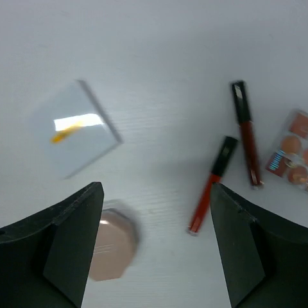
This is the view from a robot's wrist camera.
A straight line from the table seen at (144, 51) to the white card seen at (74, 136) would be 10.8 cm long.
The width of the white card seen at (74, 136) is 7.3 cm.
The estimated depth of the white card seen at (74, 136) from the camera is 25.3 cm.
